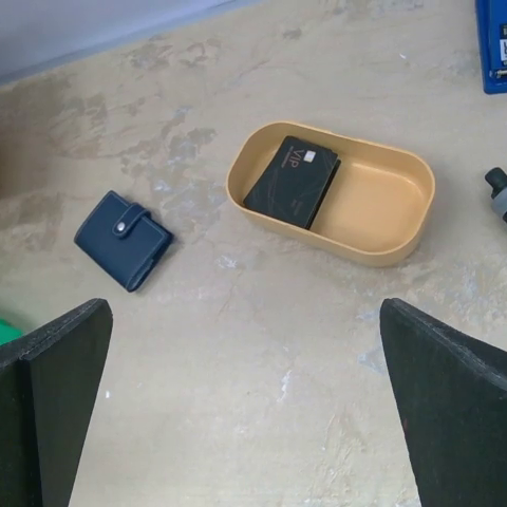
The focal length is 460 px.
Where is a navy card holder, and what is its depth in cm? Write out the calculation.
Pixel: (124, 240)
Endpoints: (101, 266), (147, 210)
Span in pixels = √((147 − 101)² + (266 − 210)²) = 72 px
Physical span ≈ 7.8 cm
Depth = focal length × physical span ÷ span in pixels = 460 × 7.8 ÷ 72 = 49.8 cm
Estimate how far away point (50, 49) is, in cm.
68.3
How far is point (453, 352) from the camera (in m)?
0.098
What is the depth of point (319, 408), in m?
0.395
